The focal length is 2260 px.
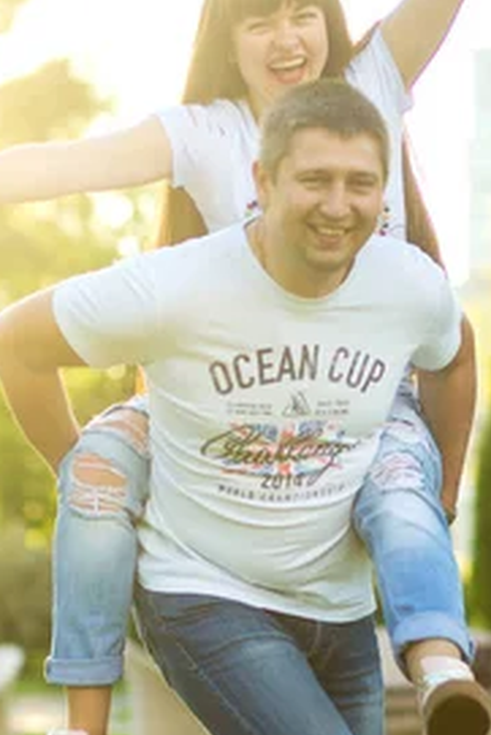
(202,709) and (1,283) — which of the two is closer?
(202,709)

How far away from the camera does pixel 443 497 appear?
4.28m

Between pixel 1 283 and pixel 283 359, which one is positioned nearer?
pixel 283 359

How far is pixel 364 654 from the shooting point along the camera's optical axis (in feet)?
13.8

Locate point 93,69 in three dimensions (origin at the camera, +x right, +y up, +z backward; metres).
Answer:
(-2.11, 4.14, -31.59)

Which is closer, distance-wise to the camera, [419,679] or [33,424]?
[419,679]

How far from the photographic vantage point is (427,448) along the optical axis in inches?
165

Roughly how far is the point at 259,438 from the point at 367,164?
0.51 m

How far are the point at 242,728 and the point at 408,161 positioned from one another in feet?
4.28

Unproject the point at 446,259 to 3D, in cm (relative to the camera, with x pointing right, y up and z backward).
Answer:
(40, 22, -458)

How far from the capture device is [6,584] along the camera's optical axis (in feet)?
108

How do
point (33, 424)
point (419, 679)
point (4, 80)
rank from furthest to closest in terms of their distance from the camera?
point (4, 80), point (33, 424), point (419, 679)

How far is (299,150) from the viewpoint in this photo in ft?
12.7

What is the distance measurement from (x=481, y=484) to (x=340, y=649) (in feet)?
80.1

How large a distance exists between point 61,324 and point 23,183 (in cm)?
61

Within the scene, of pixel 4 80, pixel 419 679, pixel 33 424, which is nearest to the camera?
pixel 419 679

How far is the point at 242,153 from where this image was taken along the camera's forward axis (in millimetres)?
4450

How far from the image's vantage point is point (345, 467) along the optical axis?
4.02 m

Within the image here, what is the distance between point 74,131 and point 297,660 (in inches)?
1065

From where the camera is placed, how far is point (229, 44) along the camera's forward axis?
4571 mm

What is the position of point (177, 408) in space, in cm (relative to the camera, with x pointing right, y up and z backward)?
(-12, -7, -402)

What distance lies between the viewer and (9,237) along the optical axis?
105ft

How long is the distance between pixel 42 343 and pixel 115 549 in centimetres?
40
